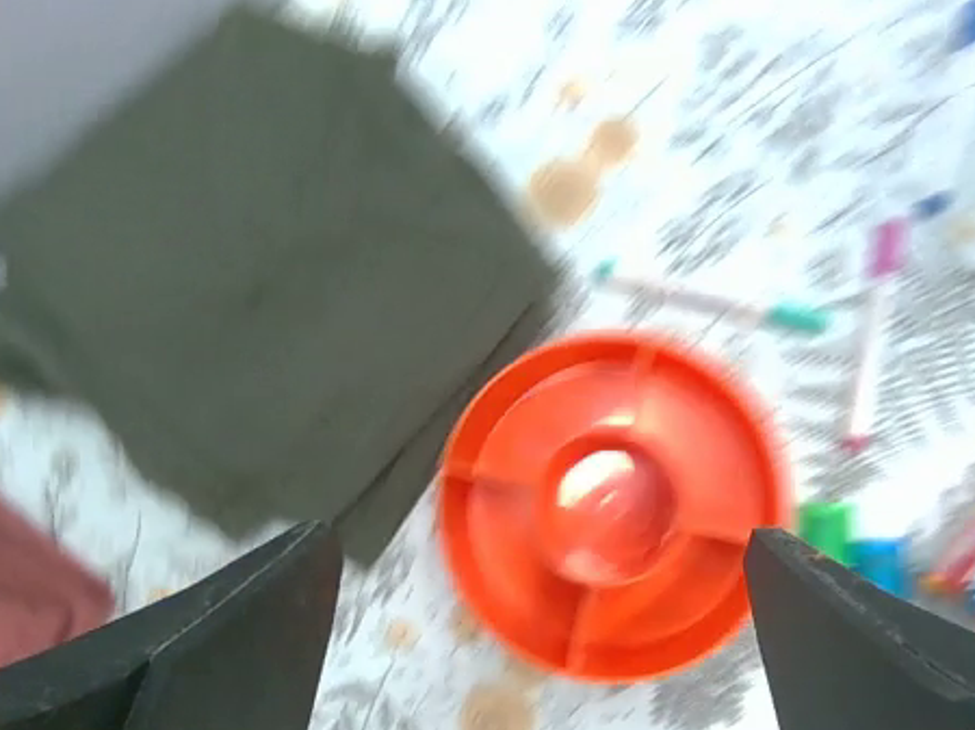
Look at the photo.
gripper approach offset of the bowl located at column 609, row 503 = 0.138 m
